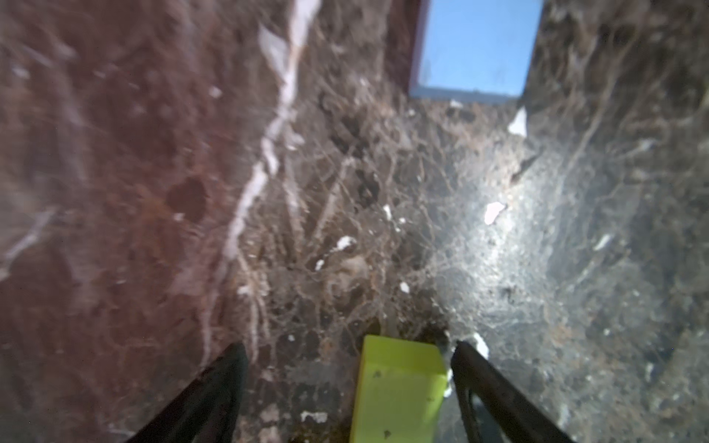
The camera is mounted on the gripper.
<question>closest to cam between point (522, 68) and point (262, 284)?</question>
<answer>point (522, 68)</answer>
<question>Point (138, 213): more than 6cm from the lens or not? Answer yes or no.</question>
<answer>yes</answer>
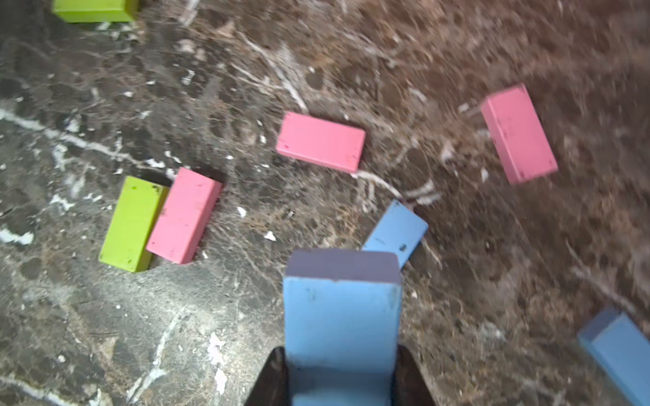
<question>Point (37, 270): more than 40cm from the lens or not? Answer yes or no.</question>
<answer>no</answer>
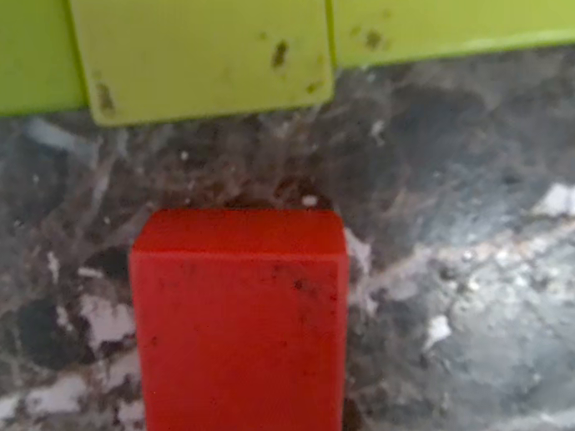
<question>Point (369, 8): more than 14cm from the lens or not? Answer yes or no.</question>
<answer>no</answer>
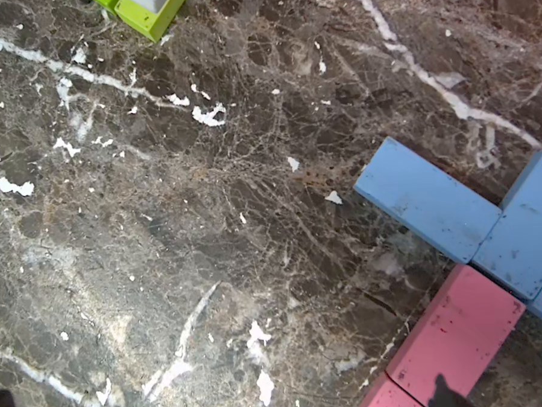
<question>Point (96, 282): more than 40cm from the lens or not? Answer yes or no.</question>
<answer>no</answer>
